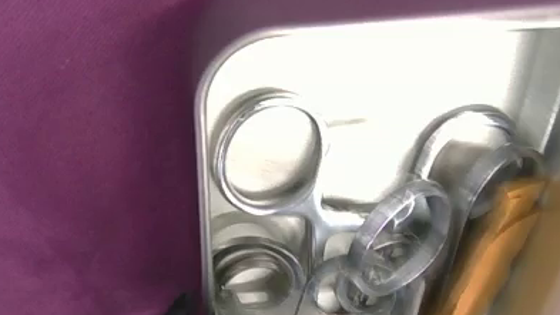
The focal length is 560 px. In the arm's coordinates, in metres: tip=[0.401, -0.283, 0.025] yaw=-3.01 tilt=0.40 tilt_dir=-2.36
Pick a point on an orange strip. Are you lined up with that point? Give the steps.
Orange strip: at (480, 262)
Where the gripper would land: (202, 279)
Offset right in the picture ~ 0.063 m
Offset up in the picture ~ 0.014 m
Picture right, in the arm's axes = (cos(yaw), sin(yaw)) = (cos(-3.01), sin(-3.01)) = (-0.991, -0.131)
Picture up, in the arm's axes = (-sin(yaw), cos(yaw)) = (0.131, -0.991)
Move = offset right * picture right + offset up * picture up = 0.063 * (-0.991, -0.131) + 0.014 * (0.131, -0.991) = (-0.061, -0.022) m
New position = tip + move = (0.401, -0.283) + (-0.061, -0.022) = (0.340, -0.305) m
Length of the move = sqrt((-0.061)**2 + (-0.022)**2) = 0.065 m
Lined up (within 0.02 m)? 0.065 >= 0.02, so no
